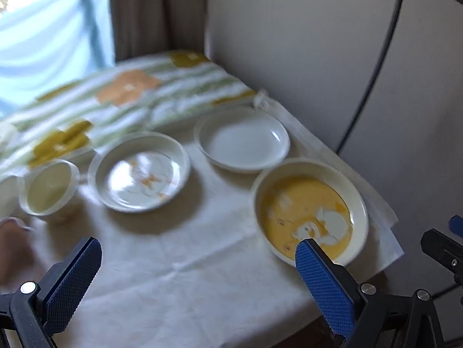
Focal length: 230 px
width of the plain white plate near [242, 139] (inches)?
approx. 7.8 in
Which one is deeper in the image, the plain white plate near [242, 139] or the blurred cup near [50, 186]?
the plain white plate
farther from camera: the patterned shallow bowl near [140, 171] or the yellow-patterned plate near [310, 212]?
the patterned shallow bowl
